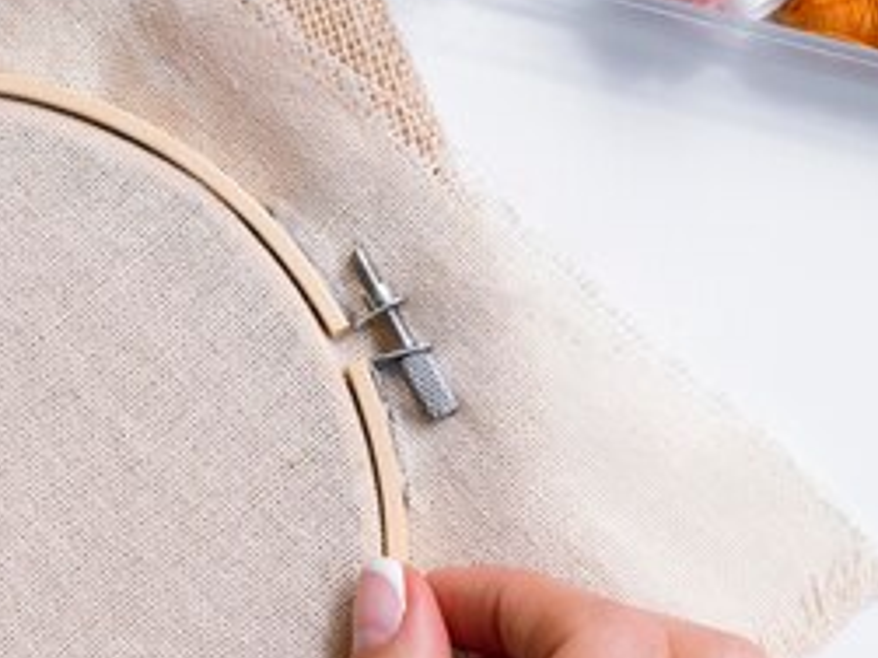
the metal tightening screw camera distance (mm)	619
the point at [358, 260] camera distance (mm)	620
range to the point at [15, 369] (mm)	611
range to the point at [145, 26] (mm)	629
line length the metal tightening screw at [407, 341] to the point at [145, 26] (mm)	75
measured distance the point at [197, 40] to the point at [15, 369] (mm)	70
